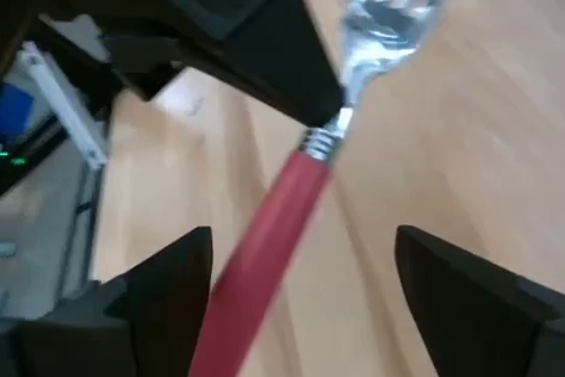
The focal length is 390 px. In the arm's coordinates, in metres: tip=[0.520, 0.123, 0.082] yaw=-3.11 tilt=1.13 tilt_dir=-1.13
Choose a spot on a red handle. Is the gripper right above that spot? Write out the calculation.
Red handle: at (275, 239)
Going straight down, the gripper lands at: (302, 240)
Offset right in the picture ≈ -0.003 m
Offset up in the picture ≈ -0.001 m
Picture right, in the arm's axes = (cos(yaw), sin(yaw)) = (cos(-3.11), sin(-3.11)) = (-1.000, -0.032)
Picture up, in the arm's axes = (-sin(yaw), cos(yaw)) = (0.032, -1.000)
Move = offset right × picture right + offset up × picture up = -0.003 × (-1.000, -0.032) + (-0.001) × (0.032, -1.000) = (0.003, 0.001) m
Goal = tip + move = (0.520, 0.123) + (0.003, 0.001) = (0.523, 0.124) m
Distance to move = √(0.003² + 0.001²) = 0.003 m
Lined up (within 0.02 m)? 0.003 < 0.02, so yes
